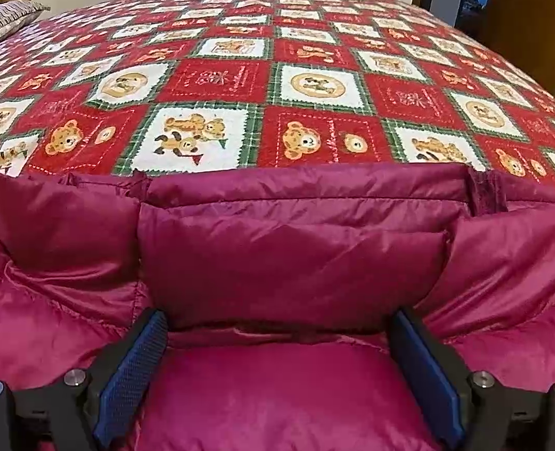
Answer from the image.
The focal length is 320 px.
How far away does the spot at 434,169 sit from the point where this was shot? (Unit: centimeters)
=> From the lens, the spot at 434,169 is about 13.1 centimeters away.
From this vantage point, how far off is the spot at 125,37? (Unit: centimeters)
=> Measured from the camera, the spot at 125,37 is 41.9 centimeters away.
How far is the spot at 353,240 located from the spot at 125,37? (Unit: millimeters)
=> The distance of the spot at 353,240 from the spot at 125,37 is about 528 millimeters.
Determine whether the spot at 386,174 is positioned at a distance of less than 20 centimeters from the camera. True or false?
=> True
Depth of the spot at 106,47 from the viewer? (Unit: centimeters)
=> The spot at 106,47 is at a depth of 39.3 centimeters.
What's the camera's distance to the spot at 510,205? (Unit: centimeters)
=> Looking through the camera, the spot at 510,205 is about 12.7 centimeters away.
